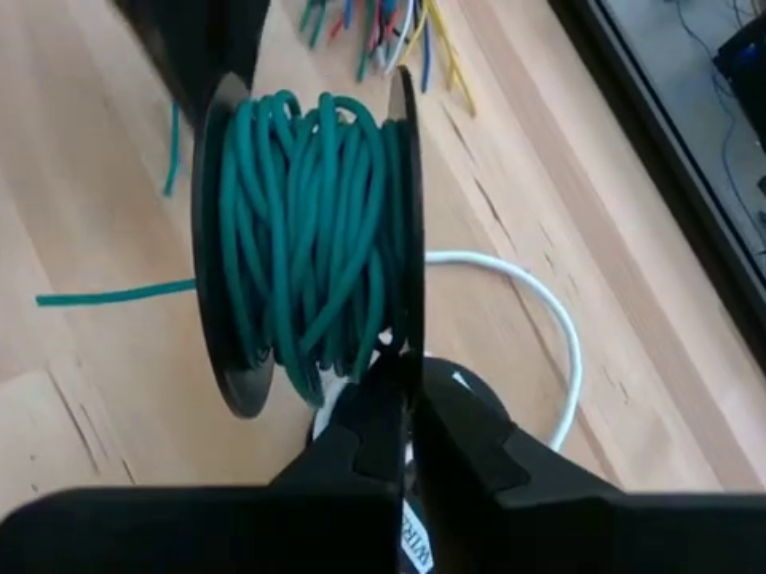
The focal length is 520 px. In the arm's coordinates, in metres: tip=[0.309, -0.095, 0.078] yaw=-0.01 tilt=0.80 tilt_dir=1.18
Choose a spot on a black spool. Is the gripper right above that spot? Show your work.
Black spool: pixel (412, 208)
Where the gripper would land: (304, 422)
Offset right in the picture ≈ -0.012 m, after correcting for the viewing angle (in raw pixels, the point is right of the landing spot)
Offset up in the picture ≈ 0.023 m
Picture right, in the arm's axes = (cos(yaw), sin(yaw)) = (cos(-0.01), sin(-0.01)) = (1.000, -0.010)
Picture up, in the arm's axes = (-sin(yaw), cos(yaw)) = (0.010, 1.000)
Move = offset right · picture right + offset up · picture up = -0.012 · (1.000, -0.010) + 0.023 · (0.010, 1.000) = (-0.012, 0.023) m
New position = tip + move = (0.309, -0.095) + (-0.012, 0.023) = (0.297, -0.072) m
Length of the move = √((-0.012)² + 0.023²) = 0.026 m
Lined up (within 0.02 m)? 0.026 ≥ 0.02, so no
